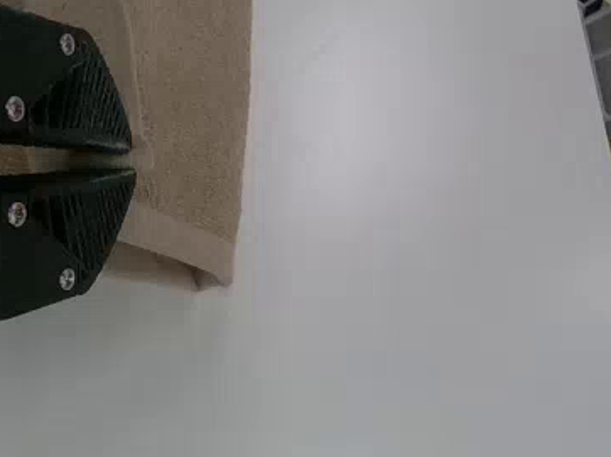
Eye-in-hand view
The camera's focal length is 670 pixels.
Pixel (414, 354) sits 15 inches from the camera.
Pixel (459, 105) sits 19 inches from the camera.
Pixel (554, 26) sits 24 inches from the camera.
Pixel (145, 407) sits 11 inches from the camera.
